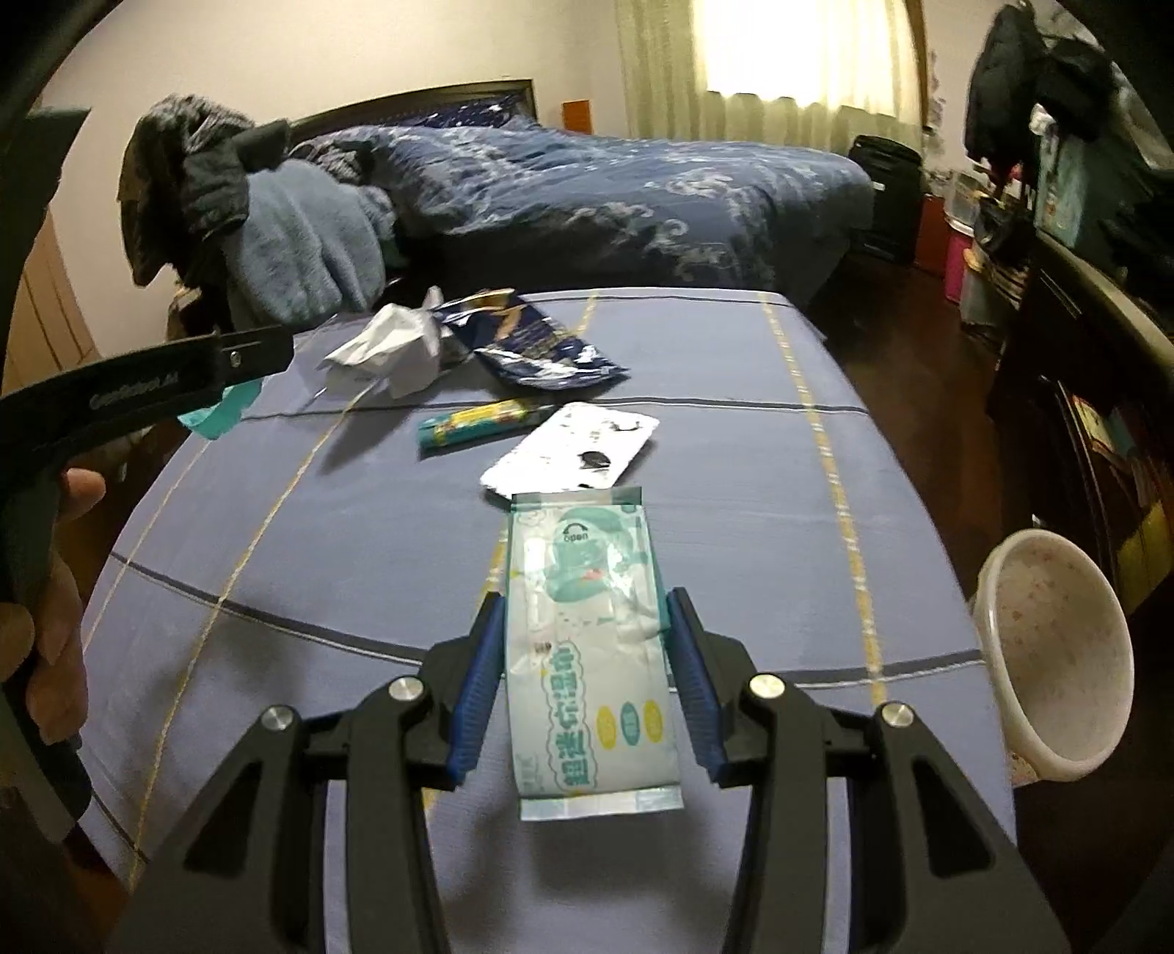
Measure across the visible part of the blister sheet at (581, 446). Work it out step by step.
Real size ≈ 7.6 cm
Endpoints: (501, 456), (650, 439)
Apparent size = √((650 - 501)² + (456 - 439)²) = 150 px
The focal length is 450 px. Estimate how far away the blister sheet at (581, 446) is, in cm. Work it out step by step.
Depth = focal length · real size / apparent size = 450 · 7.6 / 150 = 22.8 cm
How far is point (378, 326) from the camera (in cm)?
25.9
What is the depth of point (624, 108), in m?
2.483
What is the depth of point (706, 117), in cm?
224.0
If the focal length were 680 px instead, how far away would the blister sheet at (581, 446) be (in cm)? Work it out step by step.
Depth = focal length · real size / apparent size = 680 · 7.6 / 150 = 34.5 cm
